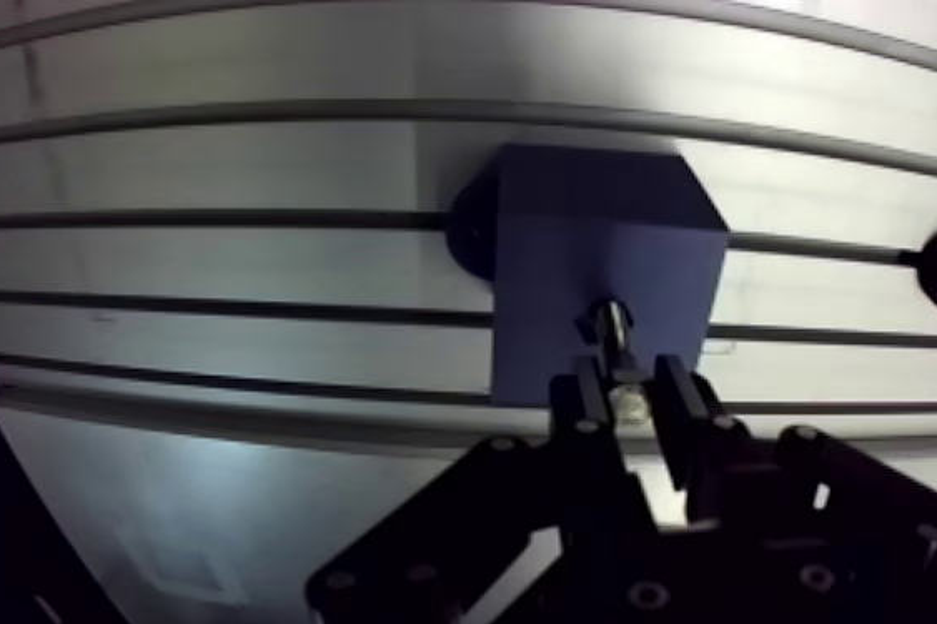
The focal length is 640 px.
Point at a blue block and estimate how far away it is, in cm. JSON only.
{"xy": [603, 275], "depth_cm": 20.3}
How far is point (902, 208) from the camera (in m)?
0.259
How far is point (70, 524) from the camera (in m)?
0.399
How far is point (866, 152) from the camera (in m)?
0.251
